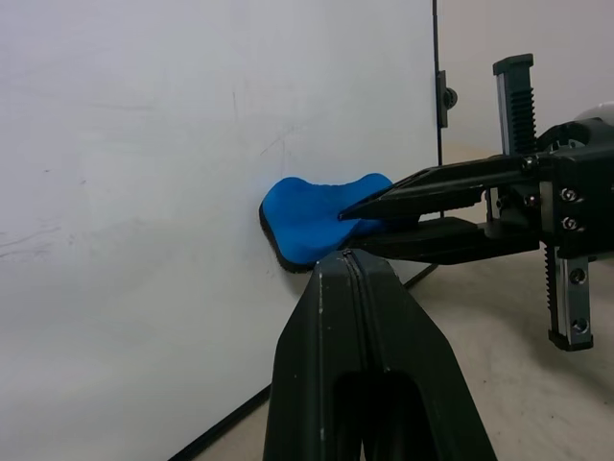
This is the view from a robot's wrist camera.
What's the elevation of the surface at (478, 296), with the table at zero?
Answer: 0.000 metres
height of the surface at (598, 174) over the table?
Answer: 0.098 metres
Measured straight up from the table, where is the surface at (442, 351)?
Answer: 0.094 metres
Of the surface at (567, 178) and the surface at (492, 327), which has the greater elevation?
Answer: the surface at (567, 178)
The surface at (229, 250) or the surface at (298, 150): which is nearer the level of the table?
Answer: the surface at (229, 250)
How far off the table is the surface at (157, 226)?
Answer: 0.088 metres
